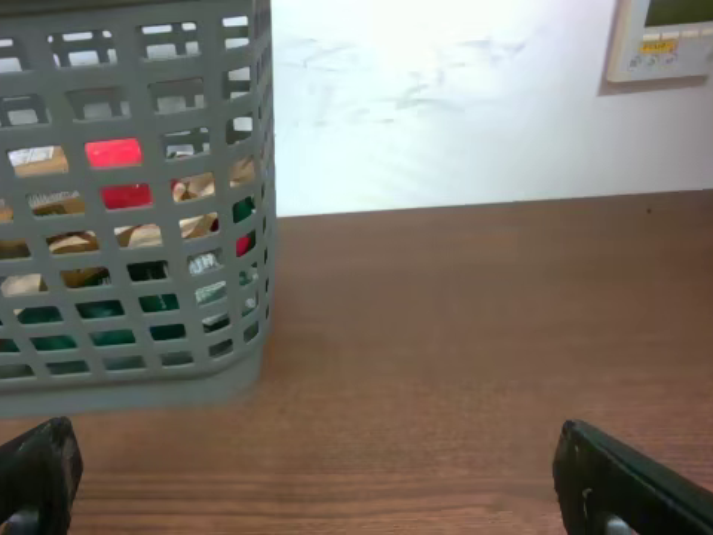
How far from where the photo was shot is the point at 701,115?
603 mm

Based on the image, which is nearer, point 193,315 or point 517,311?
point 193,315

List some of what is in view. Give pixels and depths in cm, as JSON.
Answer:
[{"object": "small wall panel", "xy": [679, 36], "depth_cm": 54.7}]

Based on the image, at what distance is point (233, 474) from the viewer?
0.287 meters

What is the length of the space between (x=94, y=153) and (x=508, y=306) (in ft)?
1.140

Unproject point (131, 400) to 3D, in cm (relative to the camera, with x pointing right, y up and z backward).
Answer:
(-15.9, -9.4, -32.7)

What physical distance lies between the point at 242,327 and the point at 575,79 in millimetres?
487

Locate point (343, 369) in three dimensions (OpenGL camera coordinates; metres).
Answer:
(-0.010, -0.078, -0.369)

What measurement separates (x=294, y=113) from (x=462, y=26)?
0.680 ft

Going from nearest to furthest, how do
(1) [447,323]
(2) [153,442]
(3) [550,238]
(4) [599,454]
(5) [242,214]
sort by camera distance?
(4) [599,454], (5) [242,214], (2) [153,442], (1) [447,323], (3) [550,238]

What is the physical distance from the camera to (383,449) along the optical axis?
11.95 inches

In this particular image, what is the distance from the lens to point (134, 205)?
0.244 metres

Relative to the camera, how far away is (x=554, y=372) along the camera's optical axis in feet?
1.183

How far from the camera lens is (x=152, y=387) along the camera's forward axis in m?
0.321

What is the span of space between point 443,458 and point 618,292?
25.6 centimetres

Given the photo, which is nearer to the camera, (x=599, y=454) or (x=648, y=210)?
(x=599, y=454)

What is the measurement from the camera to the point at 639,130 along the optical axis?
0.607m

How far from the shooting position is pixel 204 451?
0.303 metres
